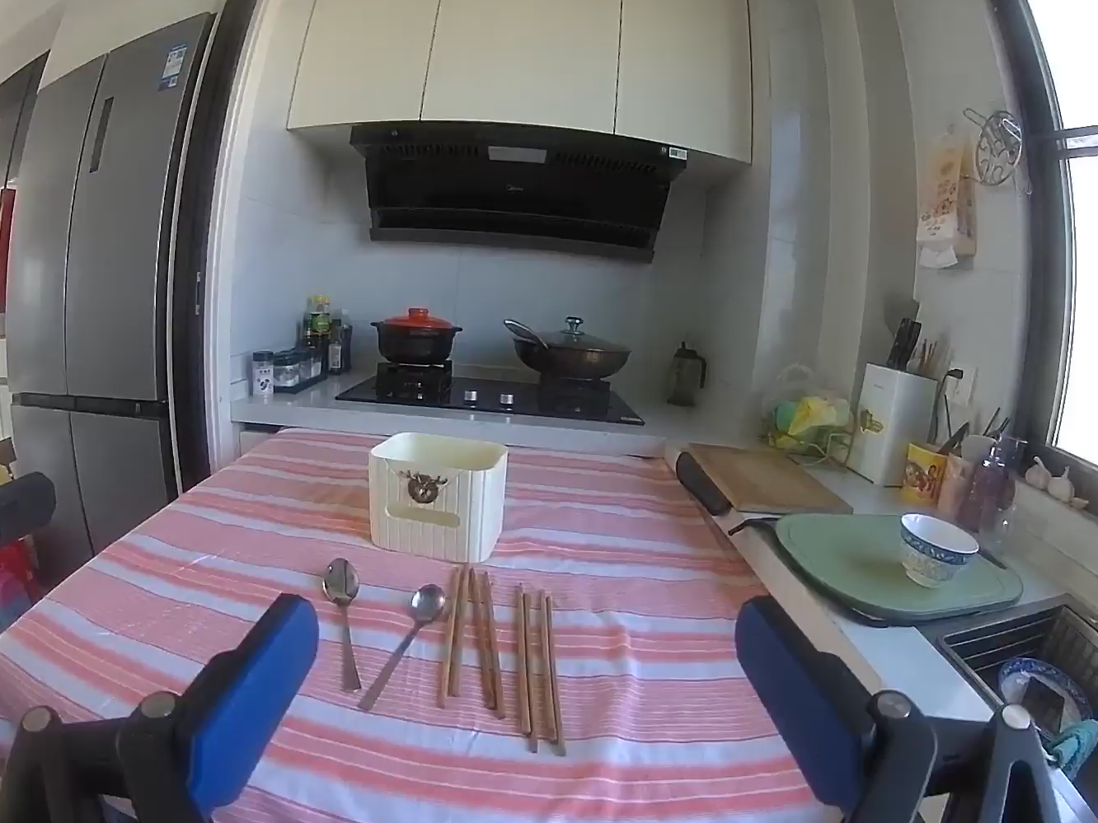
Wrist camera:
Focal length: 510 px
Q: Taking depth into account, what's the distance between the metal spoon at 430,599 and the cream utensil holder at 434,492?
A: 0.139m
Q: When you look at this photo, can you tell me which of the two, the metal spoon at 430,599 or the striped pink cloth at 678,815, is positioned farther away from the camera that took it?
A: the metal spoon
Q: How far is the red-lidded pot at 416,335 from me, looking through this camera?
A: 1.285m
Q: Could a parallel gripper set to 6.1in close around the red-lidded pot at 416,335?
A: nope
